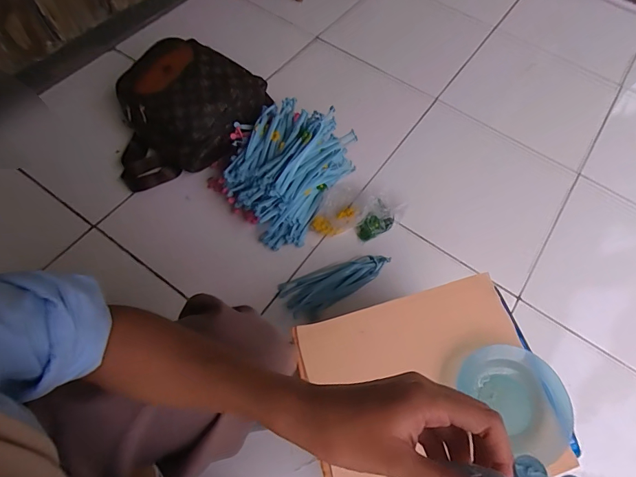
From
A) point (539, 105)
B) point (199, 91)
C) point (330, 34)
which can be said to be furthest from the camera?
point (539, 105)

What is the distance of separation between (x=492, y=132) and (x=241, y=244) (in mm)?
671

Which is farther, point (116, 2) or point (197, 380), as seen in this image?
point (116, 2)

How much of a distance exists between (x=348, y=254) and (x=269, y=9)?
0.778 meters

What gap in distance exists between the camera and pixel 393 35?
1234mm

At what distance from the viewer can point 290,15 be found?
1.131 meters

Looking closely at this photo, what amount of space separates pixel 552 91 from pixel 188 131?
1.203 metres

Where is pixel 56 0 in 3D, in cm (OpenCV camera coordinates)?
(-58.1, -52.8, 86.0)

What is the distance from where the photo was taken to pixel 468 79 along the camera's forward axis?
132.1cm

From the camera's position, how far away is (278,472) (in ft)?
2.036

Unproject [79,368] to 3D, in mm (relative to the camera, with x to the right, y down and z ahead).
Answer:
(-172, 93, 280)

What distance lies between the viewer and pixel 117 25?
976 mm

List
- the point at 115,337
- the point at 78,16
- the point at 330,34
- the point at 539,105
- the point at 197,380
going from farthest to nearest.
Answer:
1. the point at 539,105
2. the point at 330,34
3. the point at 78,16
4. the point at 115,337
5. the point at 197,380

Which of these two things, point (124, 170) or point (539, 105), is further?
point (539, 105)

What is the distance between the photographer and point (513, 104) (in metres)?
1.368

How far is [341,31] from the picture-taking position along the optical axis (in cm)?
117.0

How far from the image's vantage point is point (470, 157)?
94.5 centimetres

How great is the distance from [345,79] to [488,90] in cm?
61.6

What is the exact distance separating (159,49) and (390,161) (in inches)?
22.26

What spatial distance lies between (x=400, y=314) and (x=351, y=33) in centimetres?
100.1

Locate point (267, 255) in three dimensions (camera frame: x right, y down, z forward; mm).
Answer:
(-106, 35, 809)

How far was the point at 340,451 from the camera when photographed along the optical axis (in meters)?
0.221

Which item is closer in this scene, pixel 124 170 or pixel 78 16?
pixel 124 170
